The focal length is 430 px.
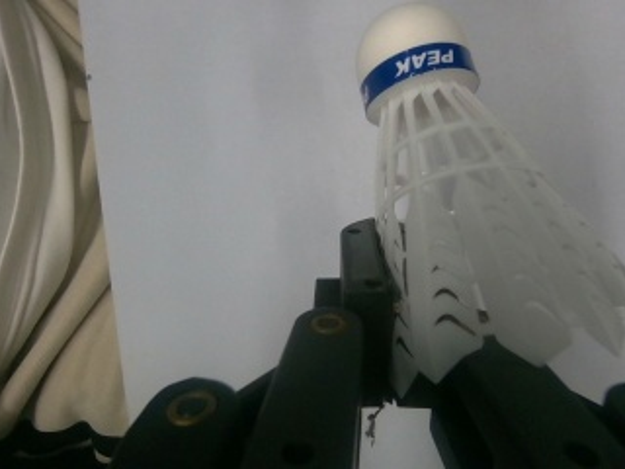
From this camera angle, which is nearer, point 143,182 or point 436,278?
point 436,278

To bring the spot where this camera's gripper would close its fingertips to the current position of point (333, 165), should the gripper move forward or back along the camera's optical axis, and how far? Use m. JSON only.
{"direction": "forward", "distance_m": 0.070}

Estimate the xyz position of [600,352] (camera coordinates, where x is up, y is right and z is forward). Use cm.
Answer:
(-4.8, 11.7, 16.5)

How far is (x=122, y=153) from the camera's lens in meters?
0.194

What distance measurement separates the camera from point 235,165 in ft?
0.613

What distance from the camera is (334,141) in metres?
0.181

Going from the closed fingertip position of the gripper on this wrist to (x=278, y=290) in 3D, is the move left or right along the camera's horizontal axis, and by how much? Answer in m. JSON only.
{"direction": "left", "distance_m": 0.029}

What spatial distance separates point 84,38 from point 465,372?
0.705ft

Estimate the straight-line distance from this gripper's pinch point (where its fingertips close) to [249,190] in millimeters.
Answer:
89

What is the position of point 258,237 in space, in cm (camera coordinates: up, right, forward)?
(-0.1, -2.3, 18.5)

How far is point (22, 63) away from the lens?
23.5cm

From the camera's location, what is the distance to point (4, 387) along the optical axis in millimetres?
254

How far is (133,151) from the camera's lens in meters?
0.193

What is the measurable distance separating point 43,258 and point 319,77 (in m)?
0.182

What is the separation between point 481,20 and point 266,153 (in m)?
0.107

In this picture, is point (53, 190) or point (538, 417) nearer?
point (538, 417)

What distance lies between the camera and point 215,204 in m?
0.188

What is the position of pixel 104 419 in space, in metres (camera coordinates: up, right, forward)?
(-0.111, -0.124, 0.261)

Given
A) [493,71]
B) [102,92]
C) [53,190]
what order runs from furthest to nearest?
[53,190], [102,92], [493,71]

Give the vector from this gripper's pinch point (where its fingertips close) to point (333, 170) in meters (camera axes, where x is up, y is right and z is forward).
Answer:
(0.034, -0.006, 0.070)

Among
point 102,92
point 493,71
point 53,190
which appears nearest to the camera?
point 493,71

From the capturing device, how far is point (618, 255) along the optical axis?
0.165 metres

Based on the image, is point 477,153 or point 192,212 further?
point 192,212

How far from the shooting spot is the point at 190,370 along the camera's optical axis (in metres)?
0.188

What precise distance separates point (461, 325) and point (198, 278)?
14.1cm

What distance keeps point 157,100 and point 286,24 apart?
66mm

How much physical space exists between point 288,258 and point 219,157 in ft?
0.176
